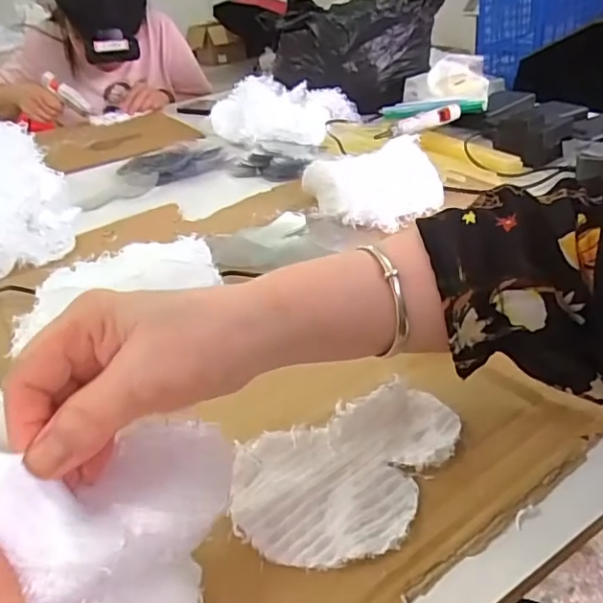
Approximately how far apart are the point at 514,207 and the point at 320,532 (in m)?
0.199

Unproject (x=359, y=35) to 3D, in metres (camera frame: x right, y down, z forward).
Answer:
(0.100, -0.464, 0.951)

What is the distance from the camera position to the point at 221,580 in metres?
0.285

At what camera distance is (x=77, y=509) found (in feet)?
0.761

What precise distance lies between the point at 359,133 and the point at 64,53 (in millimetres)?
878

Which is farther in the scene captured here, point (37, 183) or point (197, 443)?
point (37, 183)

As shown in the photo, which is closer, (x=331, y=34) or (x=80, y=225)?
(x=80, y=225)

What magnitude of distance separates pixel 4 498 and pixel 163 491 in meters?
0.066

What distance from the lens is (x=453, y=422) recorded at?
0.344m

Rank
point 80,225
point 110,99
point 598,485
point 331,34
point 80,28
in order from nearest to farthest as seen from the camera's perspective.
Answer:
1. point 598,485
2. point 80,225
3. point 331,34
4. point 80,28
5. point 110,99

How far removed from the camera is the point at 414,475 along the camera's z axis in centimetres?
32.2

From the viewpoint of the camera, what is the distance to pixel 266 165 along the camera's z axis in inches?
31.92

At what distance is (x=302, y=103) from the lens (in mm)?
978

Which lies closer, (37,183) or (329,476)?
(329,476)

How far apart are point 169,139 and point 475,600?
1.070 m

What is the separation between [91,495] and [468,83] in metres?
0.912

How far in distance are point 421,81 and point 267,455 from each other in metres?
0.818

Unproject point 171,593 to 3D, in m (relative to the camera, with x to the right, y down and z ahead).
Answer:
(-0.058, 0.130, 0.258)

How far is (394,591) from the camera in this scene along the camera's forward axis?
0.276 meters

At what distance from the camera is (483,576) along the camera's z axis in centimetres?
28.0

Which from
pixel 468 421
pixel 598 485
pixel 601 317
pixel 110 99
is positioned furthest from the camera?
pixel 110 99

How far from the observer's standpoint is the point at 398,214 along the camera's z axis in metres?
0.613

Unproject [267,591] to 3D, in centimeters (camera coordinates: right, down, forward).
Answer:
(-1.6, 14.0, 27.9)
